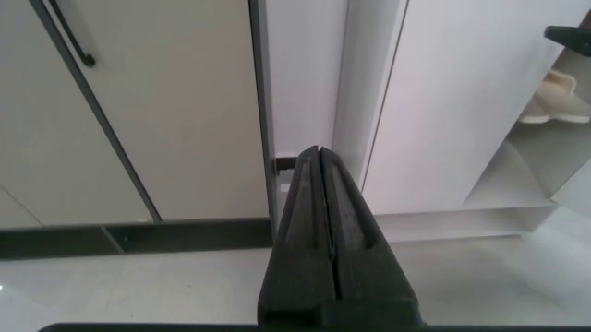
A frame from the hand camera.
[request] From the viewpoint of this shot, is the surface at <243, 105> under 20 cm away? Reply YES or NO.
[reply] NO
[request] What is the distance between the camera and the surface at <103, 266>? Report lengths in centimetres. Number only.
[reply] 70
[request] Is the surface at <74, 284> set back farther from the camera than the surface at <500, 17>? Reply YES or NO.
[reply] YES
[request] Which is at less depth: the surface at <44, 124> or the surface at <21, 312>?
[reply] surface at <44, 124>
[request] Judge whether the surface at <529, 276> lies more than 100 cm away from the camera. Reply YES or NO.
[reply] NO
